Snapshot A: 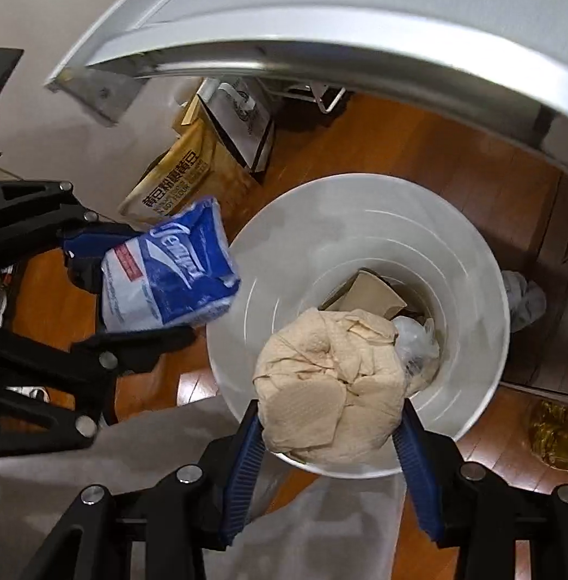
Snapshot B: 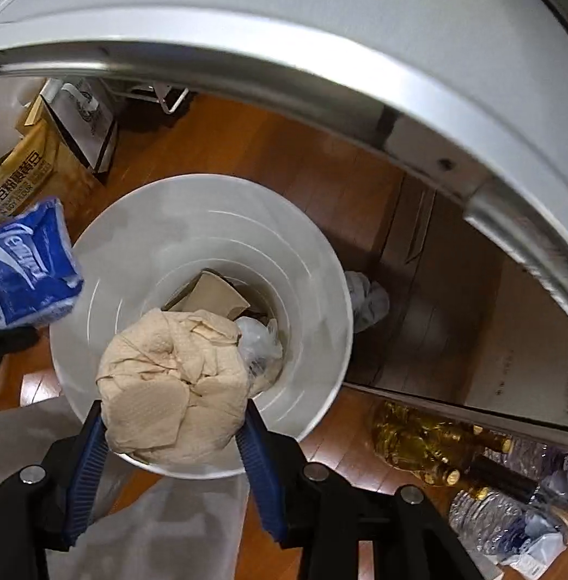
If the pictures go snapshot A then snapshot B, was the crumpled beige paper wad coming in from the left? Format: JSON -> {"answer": "no"}
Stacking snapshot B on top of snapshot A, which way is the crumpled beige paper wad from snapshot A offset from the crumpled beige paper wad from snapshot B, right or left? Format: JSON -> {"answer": "right"}
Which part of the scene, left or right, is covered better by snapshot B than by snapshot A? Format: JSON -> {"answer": "right"}
